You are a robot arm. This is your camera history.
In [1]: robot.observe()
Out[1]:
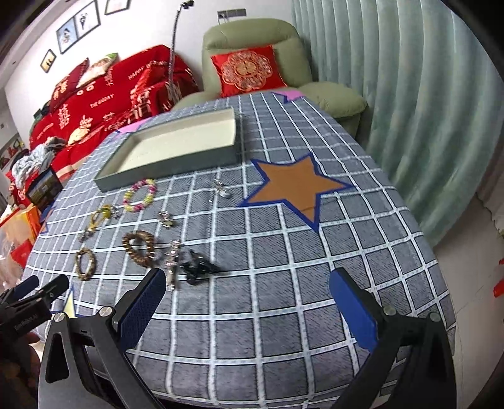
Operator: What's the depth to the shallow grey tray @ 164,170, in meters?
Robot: 0.296
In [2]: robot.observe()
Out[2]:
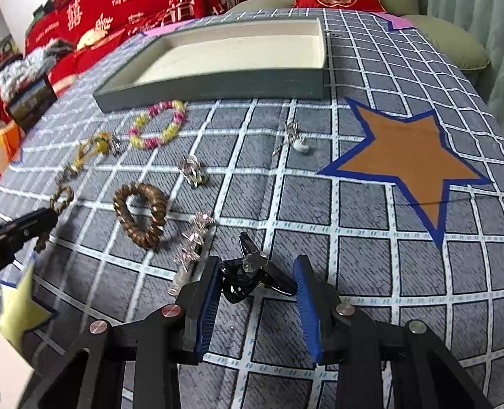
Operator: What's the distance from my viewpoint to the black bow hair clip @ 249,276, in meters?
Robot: 0.114
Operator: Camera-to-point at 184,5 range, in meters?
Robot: 0.766
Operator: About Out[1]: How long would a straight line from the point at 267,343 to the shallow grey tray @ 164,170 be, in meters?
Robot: 0.288
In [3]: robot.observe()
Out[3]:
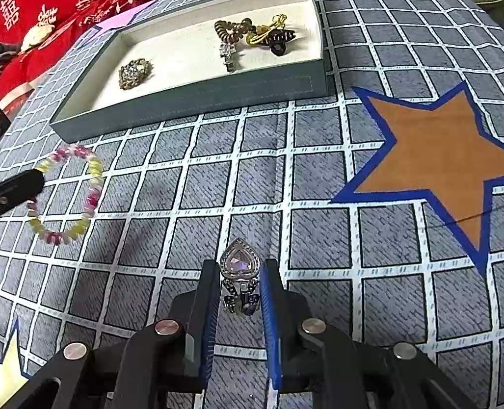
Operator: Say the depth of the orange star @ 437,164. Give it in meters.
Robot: 0.167
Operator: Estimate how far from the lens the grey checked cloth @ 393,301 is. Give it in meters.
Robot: 0.137
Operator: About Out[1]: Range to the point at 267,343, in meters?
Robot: 0.138
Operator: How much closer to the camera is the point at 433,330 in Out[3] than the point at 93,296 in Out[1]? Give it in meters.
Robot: 0.052
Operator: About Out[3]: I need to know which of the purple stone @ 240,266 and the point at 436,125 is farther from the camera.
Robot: point at 436,125
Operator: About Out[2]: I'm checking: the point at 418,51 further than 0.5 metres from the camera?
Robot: No.
